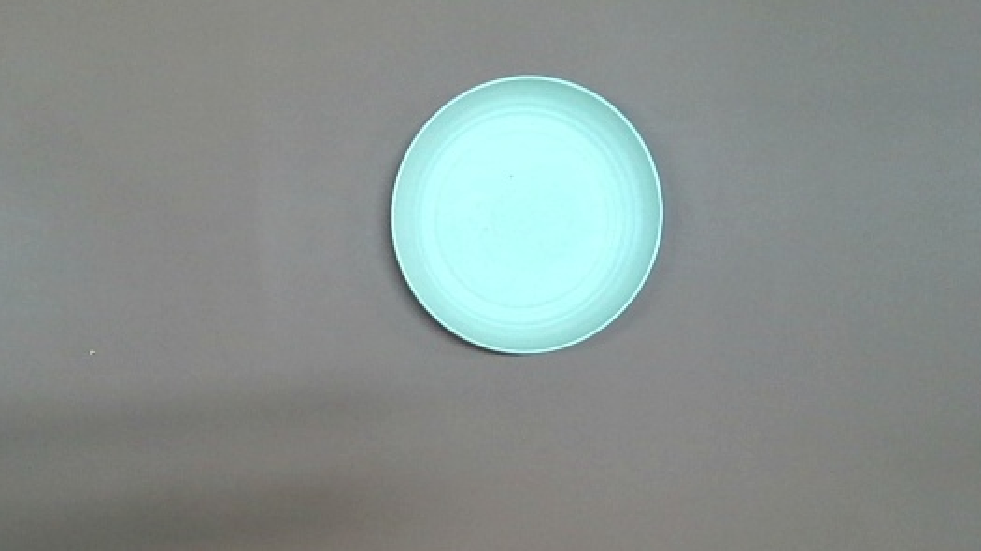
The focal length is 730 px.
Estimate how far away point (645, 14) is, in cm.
60.3
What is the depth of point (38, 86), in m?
0.60
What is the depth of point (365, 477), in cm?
64.7
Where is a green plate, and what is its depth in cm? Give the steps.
Location: (524, 215)
Edge pixels: (526, 75), (526, 353)
Apparent span = 353 - 75 = 278 px
Physical span: about 23.0 cm
Depth = focal length * physical span / apparent span = 730 * 23.0 / 278 = 60.4 cm
